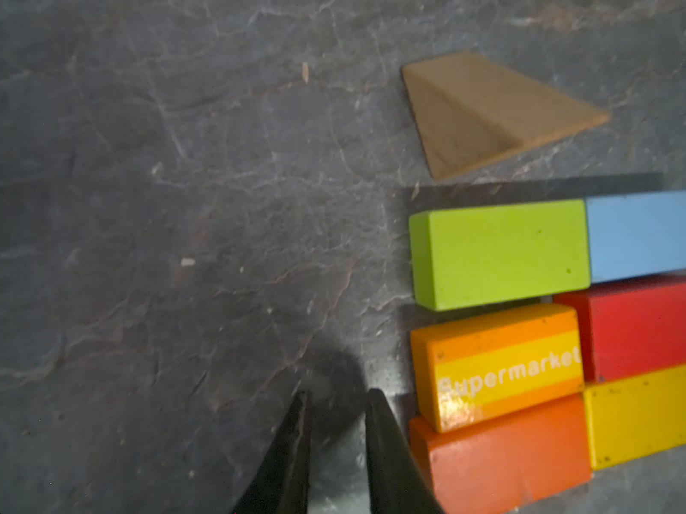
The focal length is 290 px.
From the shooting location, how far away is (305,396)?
9.2 centimetres

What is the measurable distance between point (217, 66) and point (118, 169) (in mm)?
43

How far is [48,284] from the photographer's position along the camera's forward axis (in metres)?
0.081

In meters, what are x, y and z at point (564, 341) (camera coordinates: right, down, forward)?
(0.078, 0.028, 0.104)

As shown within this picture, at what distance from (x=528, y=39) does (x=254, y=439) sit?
6.79 inches

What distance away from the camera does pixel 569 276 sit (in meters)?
0.103

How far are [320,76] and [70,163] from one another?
81 mm

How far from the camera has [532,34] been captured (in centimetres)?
11.4

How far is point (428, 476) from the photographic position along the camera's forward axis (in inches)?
3.72

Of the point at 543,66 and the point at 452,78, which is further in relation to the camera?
the point at 543,66

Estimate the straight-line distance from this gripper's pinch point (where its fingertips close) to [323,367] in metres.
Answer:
0.014

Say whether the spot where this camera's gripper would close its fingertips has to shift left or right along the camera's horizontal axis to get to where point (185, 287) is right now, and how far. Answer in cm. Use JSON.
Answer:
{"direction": "left", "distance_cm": 4.7}

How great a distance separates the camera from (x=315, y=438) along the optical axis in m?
0.099

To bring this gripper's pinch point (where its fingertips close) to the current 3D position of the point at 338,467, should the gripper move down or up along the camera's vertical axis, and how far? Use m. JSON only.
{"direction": "down", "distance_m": 0.021}

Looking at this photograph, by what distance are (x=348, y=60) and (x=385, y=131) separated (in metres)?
0.026

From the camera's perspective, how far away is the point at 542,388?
0.103 metres

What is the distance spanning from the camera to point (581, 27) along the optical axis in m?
0.119

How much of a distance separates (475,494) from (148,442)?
105 millimetres

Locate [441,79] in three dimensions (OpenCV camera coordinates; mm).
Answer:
(31, -53, 91)

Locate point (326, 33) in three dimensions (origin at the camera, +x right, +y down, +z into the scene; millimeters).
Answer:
(-6, -72, 96)

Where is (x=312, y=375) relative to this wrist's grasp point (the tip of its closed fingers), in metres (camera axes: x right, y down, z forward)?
(-0.008, -0.010, 0.002)

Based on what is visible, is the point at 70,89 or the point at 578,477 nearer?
the point at 70,89

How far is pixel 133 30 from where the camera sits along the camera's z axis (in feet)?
0.274

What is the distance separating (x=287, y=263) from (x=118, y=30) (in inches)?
3.26

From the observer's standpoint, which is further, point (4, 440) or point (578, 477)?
point (578, 477)
